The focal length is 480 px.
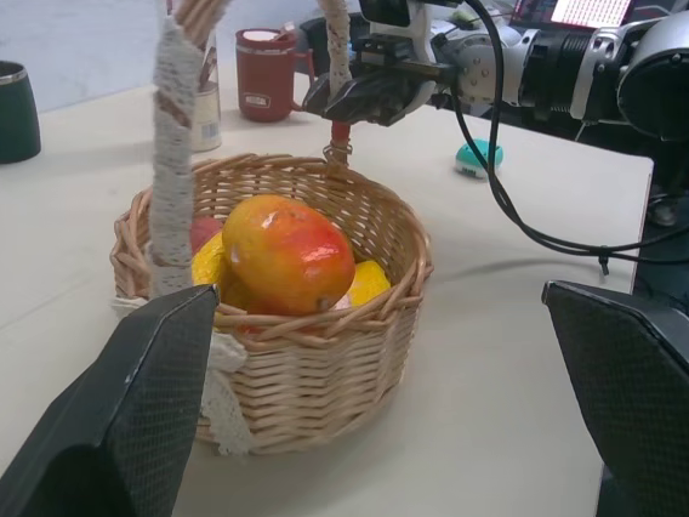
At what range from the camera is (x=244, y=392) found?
213 mm

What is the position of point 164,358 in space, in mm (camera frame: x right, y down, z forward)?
(-27, 15, 71)

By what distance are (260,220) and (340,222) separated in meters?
0.129

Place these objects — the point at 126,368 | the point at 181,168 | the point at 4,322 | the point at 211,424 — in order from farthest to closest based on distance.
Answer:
the point at 4,322 > the point at 211,424 > the point at 181,168 > the point at 126,368

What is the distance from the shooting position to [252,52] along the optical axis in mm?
630

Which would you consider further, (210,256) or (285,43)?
(285,43)

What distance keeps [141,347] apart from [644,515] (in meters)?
0.077

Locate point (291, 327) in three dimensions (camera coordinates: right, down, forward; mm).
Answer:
(-23, 29, 205)

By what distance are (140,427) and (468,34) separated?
389 millimetres

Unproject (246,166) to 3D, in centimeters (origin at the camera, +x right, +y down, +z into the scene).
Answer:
(-7.2, -6.7, 34.9)

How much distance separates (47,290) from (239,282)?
0.641 feet

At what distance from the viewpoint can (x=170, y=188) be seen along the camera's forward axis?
167 mm

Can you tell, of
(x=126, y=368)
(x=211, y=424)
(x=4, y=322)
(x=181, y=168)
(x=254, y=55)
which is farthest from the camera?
(x=254, y=55)

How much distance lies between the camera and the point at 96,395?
0.195 ft

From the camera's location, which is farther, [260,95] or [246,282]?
[260,95]

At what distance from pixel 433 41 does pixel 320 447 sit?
308 mm

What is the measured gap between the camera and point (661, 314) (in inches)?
2.94

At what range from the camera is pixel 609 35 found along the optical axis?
1.112 feet

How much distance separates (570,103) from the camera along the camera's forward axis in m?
0.363

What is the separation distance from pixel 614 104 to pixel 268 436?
0.323 m

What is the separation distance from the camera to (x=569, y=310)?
3.70 inches

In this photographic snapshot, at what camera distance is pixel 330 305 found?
0.253 metres
